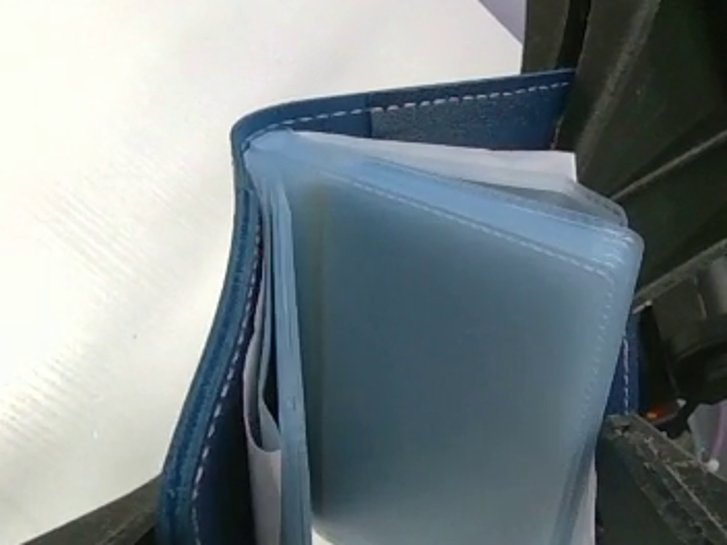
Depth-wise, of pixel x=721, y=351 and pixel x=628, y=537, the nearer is pixel x=628, y=537.
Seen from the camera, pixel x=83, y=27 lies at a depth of 45.2cm.
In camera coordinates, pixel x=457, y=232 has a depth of 11.8cm.
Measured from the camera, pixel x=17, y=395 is 34.1cm away.
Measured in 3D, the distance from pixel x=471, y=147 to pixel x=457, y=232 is 3.8cm.
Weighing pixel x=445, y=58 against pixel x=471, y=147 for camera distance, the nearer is pixel x=471, y=147.
